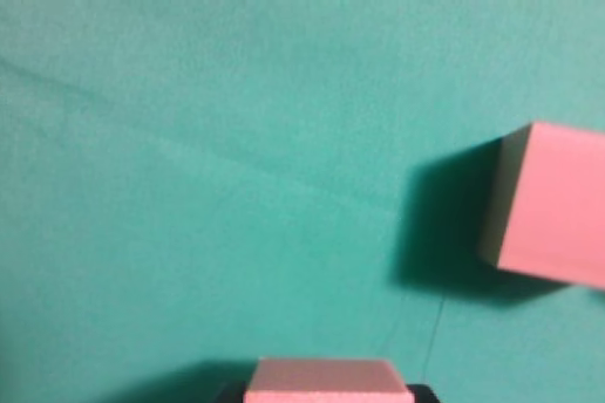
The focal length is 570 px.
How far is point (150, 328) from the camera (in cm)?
15.9
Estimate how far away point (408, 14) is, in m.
0.142
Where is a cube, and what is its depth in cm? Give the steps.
Pixel: (582, 202)
Edges: (567, 281), (597, 132)
Apparent size = √((597 − 567)² + (281 − 132)²) = 152 px
True size ≈ 3.0 cm
Distance = focal length × true size ÷ apparent size = 570 × 3.0 ÷ 152 = 11.2 cm
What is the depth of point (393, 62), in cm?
14.4
